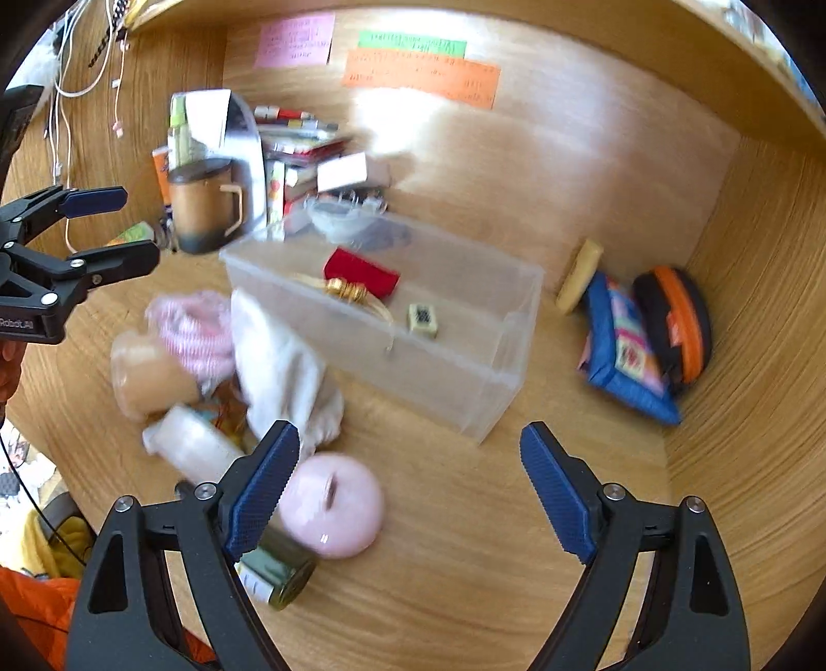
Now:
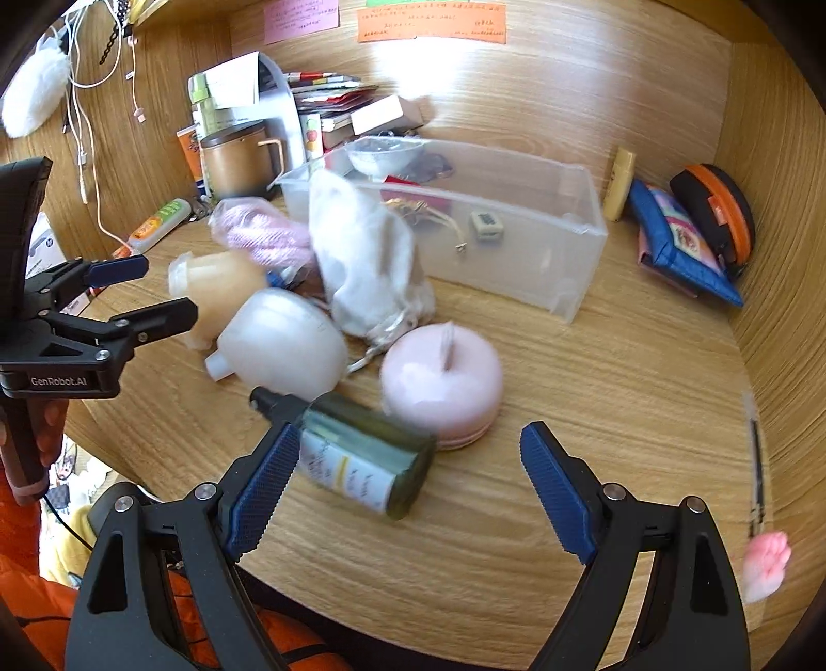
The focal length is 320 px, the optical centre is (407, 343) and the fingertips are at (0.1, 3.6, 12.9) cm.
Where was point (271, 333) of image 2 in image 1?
[186, 450]
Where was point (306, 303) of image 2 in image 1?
[217, 432]
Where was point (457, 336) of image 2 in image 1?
[342, 477]
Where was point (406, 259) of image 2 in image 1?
[308, 396]
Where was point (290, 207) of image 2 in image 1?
[232, 283]
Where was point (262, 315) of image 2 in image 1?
[180, 433]
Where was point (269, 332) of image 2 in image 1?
[184, 449]
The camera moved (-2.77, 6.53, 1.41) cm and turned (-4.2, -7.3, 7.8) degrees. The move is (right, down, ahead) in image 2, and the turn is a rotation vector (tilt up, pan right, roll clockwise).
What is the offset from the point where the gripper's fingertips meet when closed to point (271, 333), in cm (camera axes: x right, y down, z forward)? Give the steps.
Same point in image 1: (186, 450)
Lens distortion: too large to triangulate
Estimated depth: about 13.4 cm
Right of the camera: about -6.1 cm
Down from the camera: about -0.5 cm
Offset = (right, down, depth) - fingertips = (-6.1, -0.5, 13.4) - (0.1, 3.6, 12.9) = (-6.2, -4.1, 0.5) cm
If I closed now, would that point be between the fingertips? no
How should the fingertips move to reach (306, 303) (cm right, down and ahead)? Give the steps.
Same point in image 1: (217, 432)
Lens distortion: too large to triangulate
Estimated depth: about 14.2 cm
Right of the camera: about -4.6 cm
Down from the camera: about -1.9 cm
Offset = (right, down, depth) - fingertips = (-4.6, -1.9, 14.2) - (0.1, 3.6, 12.9) = (-4.7, -5.5, 1.3) cm
If I closed now, would that point be between the fingertips? no
